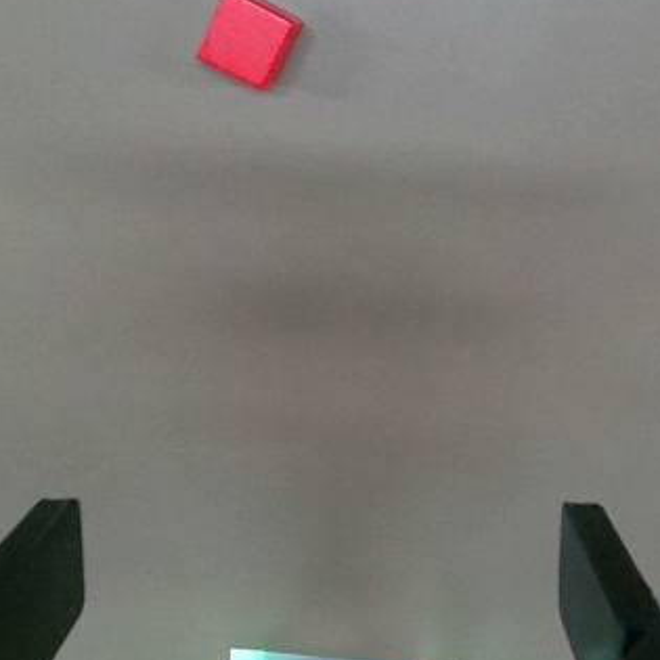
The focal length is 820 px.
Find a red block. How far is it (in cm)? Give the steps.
Pixel: (250, 36)
Opposite edges: (213, 21), (284, 56)
Size in the image = √((284 − 213)² + (56 − 21)²) = 79 px
Real size ≈ 5.0 cm
Distance = focal length × real size / size in the image = 820 × 5.0 / 79 = 51.9 cm
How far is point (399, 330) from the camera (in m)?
0.609
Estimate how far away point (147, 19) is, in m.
0.554
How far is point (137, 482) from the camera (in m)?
0.647
